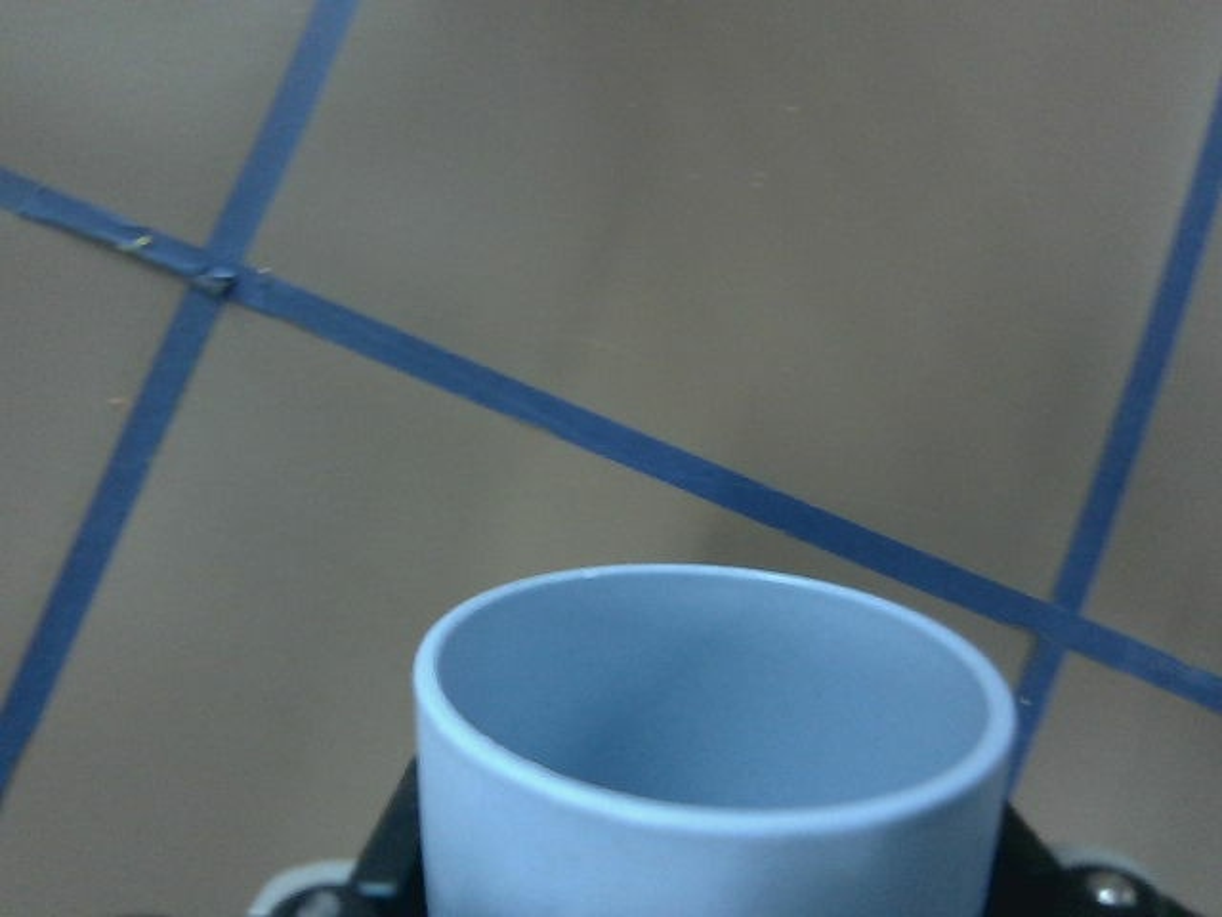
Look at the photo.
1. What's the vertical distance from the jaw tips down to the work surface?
Around 0.076 m.
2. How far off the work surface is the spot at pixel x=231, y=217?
Around 0.000 m.
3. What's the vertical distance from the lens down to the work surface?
Around 0.237 m.
